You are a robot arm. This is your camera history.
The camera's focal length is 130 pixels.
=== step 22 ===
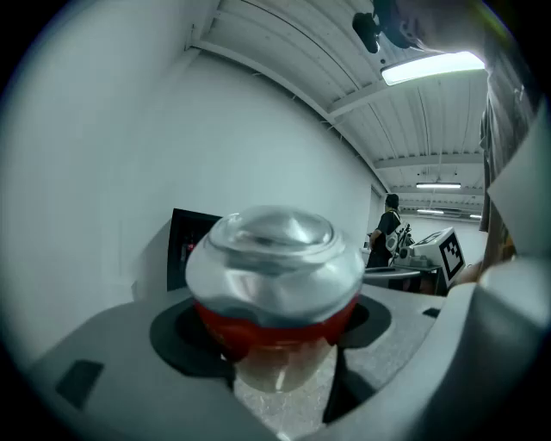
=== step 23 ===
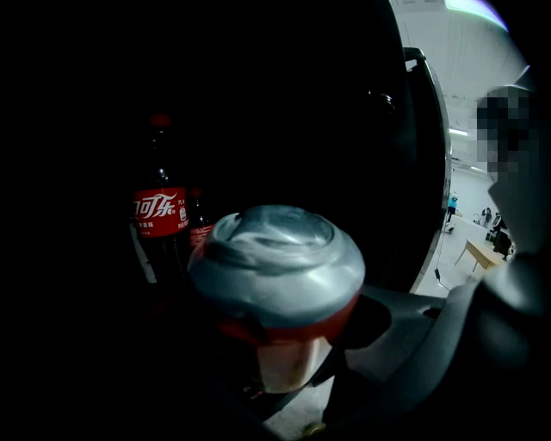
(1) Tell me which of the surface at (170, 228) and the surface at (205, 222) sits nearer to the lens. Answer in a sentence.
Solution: Between the surface at (170, 228) and the surface at (205, 222), the one closer to the camera is the surface at (170, 228).
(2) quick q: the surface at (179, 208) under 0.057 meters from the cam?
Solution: no
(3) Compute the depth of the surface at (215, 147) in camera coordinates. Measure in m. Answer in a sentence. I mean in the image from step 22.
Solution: The surface at (215, 147) appears at a camera distance of 1.02 meters.
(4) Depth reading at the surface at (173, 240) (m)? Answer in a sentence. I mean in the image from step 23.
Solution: Seen from the camera, the surface at (173, 240) lies at a depth of 0.12 meters.
